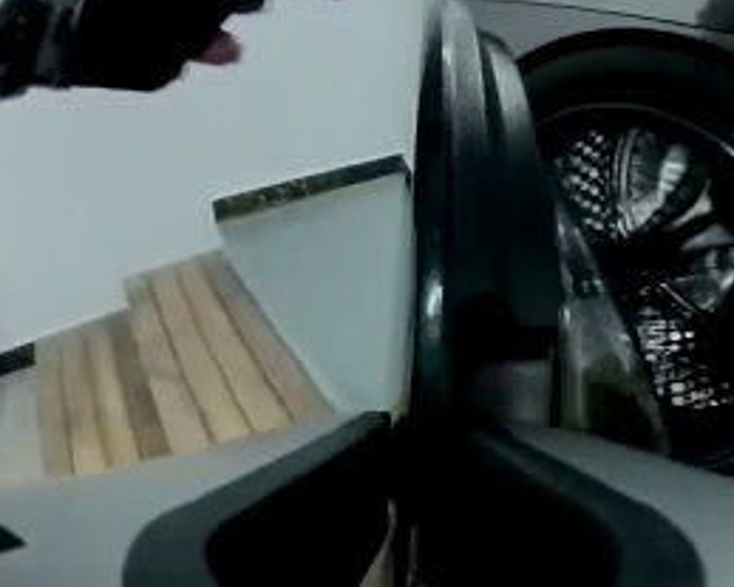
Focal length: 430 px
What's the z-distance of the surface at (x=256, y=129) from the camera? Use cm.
The camera is 136.0 centimeters from the surface at (x=256, y=129).
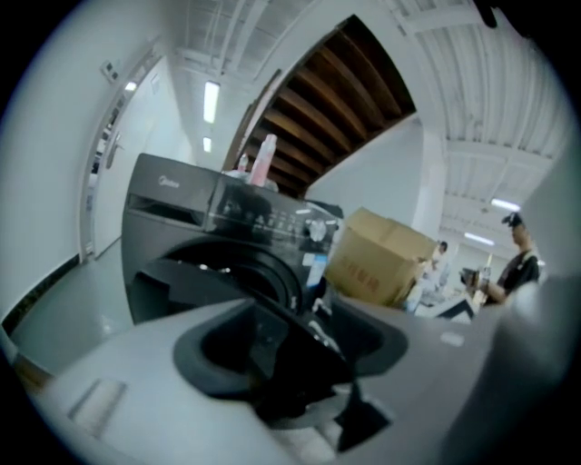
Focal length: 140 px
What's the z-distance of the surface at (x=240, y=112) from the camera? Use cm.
The camera is 183.7 centimeters from the surface at (x=240, y=112).
